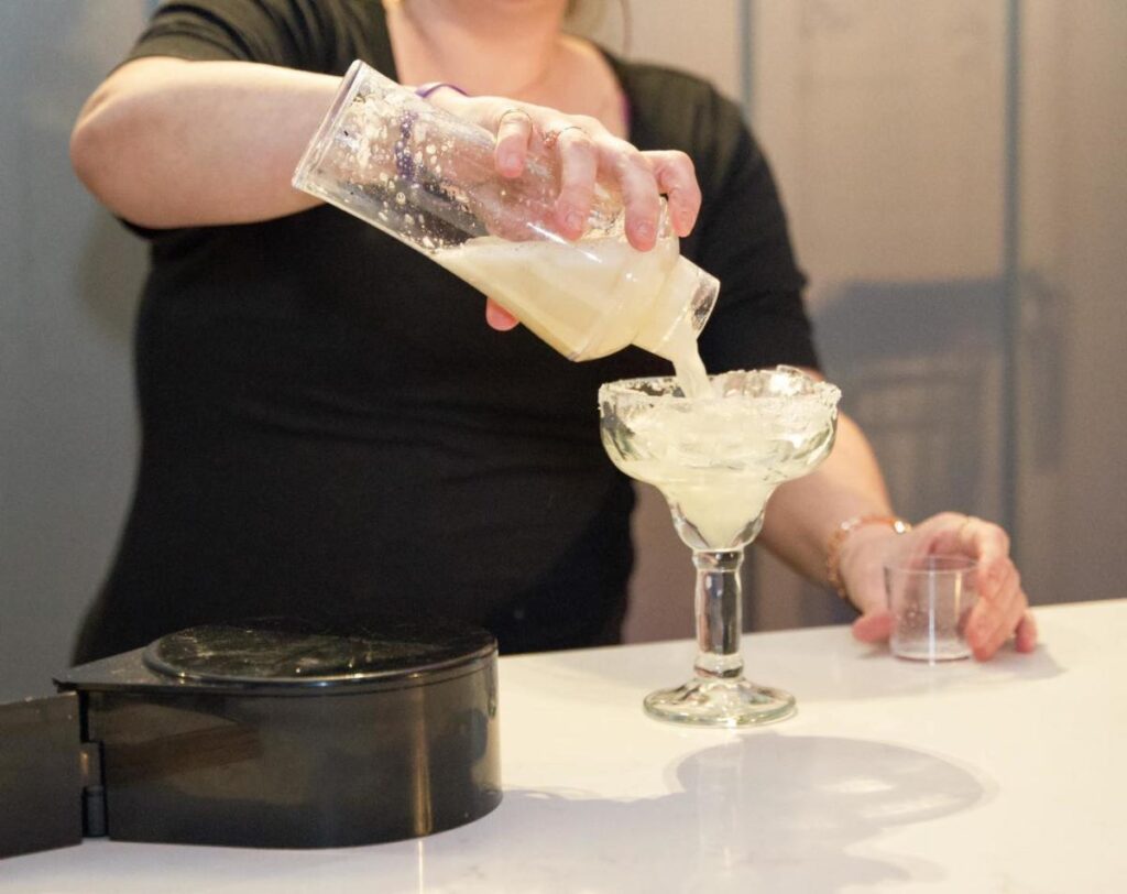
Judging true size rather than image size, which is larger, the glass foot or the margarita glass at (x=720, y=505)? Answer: the margarita glass
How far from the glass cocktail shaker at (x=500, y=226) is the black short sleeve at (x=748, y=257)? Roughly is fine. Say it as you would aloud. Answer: five hundred fifty-seven millimetres
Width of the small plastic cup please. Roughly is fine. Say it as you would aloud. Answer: forty-five millimetres
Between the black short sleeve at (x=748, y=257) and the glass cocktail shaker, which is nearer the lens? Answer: the glass cocktail shaker
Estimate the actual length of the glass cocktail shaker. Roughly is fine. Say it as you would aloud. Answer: one hundred eighty-nine millimetres
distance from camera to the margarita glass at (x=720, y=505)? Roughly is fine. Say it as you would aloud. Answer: one thousand eighty-nine millimetres
